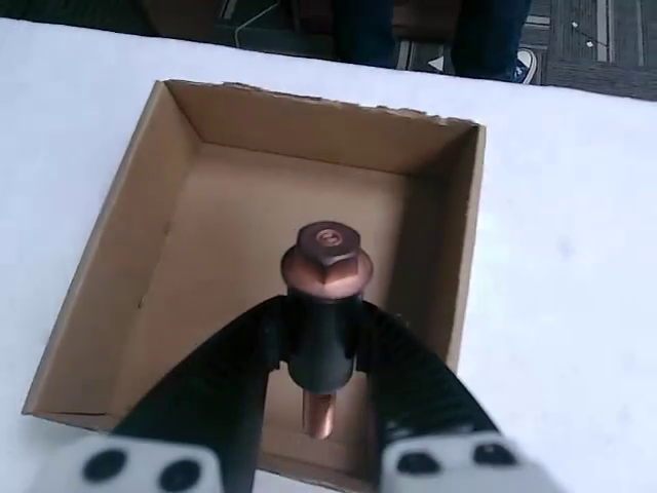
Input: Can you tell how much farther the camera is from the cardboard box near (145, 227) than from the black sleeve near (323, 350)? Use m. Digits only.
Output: 0.108
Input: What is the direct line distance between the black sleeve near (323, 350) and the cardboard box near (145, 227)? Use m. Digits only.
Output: 0.148
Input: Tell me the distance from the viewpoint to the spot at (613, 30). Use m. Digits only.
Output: 1.119
